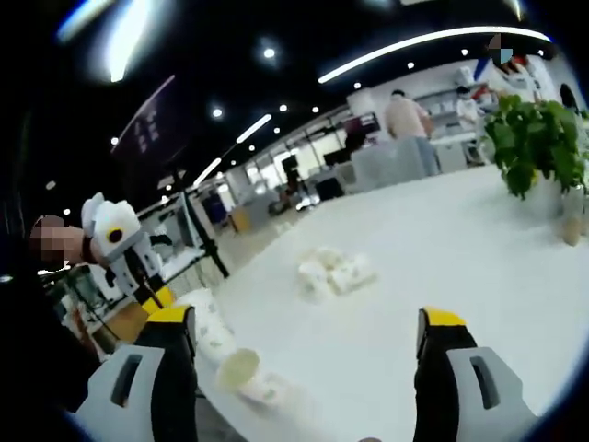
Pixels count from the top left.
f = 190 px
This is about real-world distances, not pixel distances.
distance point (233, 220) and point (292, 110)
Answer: approx. 3.34m
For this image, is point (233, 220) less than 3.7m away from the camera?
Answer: no
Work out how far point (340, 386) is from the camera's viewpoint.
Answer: approx. 0.20m
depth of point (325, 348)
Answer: approx. 0.28m
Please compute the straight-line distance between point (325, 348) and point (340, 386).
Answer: approx. 0.08m
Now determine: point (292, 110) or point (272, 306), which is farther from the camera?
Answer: point (292, 110)
